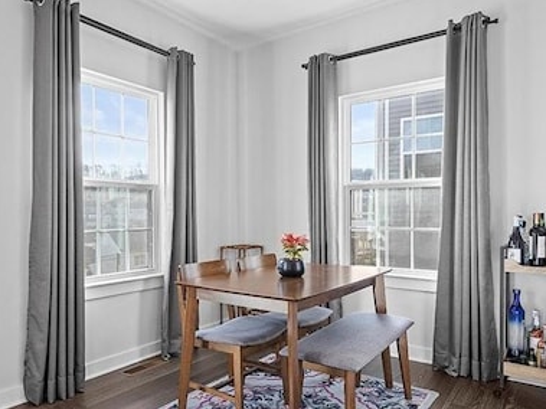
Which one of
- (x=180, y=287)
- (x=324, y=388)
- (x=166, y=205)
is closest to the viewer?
(x=180, y=287)

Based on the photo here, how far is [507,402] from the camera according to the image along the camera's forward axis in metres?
2.81

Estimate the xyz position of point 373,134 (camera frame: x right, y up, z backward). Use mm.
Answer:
(789, 553, -3892)

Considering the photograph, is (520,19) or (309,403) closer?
(309,403)

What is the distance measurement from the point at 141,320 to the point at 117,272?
15.9 inches

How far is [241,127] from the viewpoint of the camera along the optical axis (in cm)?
450

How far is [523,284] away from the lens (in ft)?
10.5

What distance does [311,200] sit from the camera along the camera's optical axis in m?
3.92

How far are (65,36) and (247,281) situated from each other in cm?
180

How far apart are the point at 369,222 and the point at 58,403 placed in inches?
101

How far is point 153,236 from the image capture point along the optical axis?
3.70m

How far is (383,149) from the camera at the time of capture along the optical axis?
385 cm

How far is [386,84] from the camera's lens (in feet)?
12.3

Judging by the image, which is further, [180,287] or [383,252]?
[383,252]

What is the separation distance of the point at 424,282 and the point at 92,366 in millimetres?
2396

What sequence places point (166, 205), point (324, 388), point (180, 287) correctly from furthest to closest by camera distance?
point (166, 205), point (324, 388), point (180, 287)

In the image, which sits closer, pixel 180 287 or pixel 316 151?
pixel 180 287

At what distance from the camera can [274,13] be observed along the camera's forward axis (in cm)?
385

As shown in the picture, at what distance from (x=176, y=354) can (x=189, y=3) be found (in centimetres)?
265

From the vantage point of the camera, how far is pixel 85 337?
3052 mm

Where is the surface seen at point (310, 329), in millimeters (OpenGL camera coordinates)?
(219, -750, -2909)

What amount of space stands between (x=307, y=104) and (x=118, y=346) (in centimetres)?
242

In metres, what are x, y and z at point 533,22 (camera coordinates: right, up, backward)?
(1.63, 1.15, -3.19)
